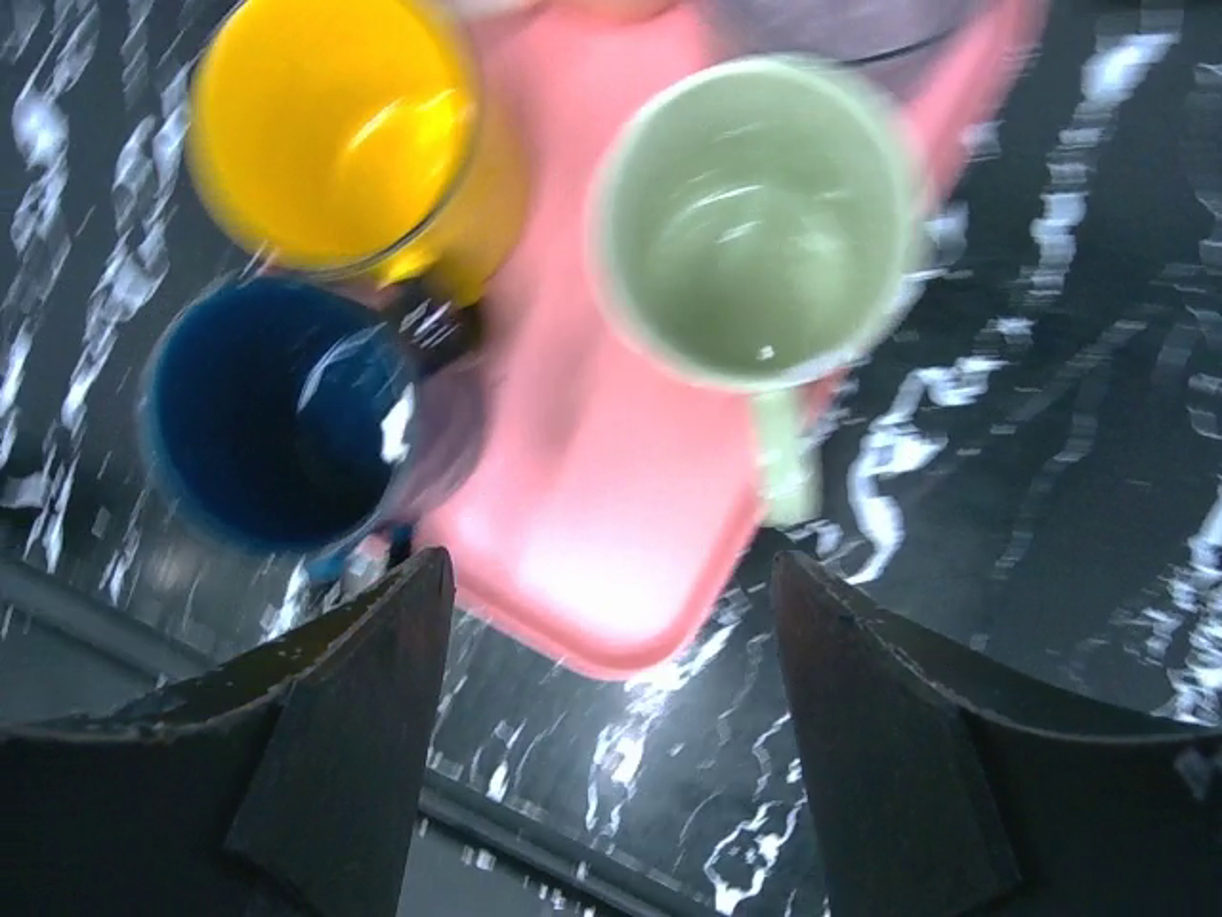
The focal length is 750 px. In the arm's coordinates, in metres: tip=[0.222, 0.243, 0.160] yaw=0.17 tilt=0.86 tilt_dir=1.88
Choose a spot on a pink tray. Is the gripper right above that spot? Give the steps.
Pink tray: pixel (611, 516)
Going straight down, the gripper lands at: (672, 506)
Gap right in the image ≈ -0.024 m
Gap up in the image ≈ -0.004 m
Image right, in the arm's axes = (cos(yaw), sin(yaw)) = (cos(0.17), sin(0.17)) = (0.986, 0.169)
Image up, in the arm's axes = (-sin(yaw), cos(yaw)) = (-0.169, 0.986)
Move = gap right × image right + gap up × image up = -0.024 × (0.986, 0.169) + (-0.004) × (-0.169, 0.986) = (-0.023, -0.008) m
Target = tip + move = (0.222, 0.243) + (-0.023, -0.008) = (0.199, 0.235) m
Distance to move = √((-0.023)² + (-0.008)²) = 0.024 m
Lined up (within 0.02 m)? 0.024 ≥ 0.02, so no
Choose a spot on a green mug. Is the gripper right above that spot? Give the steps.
Green mug: pixel (755, 220)
Going straight down, the gripper lands at: (672, 506)
Gap right in the image ≈ 0.033 m
Gap up in the image ≈ 0.108 m
Image right, in the arm's axes = (cos(yaw), sin(yaw)) = (cos(0.17), sin(0.17)) = (0.986, 0.169)
Image up, in the arm's axes = (-sin(yaw), cos(yaw)) = (-0.169, 0.986)
Move = gap right × image right + gap up × image up = 0.033 × (0.986, 0.169) + 0.108 × (-0.169, 0.986) = (0.014, 0.112) m
Target = tip + move = (0.222, 0.243) + (0.014, 0.112) = (0.236, 0.355) m
Distance to move = √(0.014² + 0.112²) = 0.113 m
Lined up (within 0.02 m)? 0.113 ≥ 0.02, so no
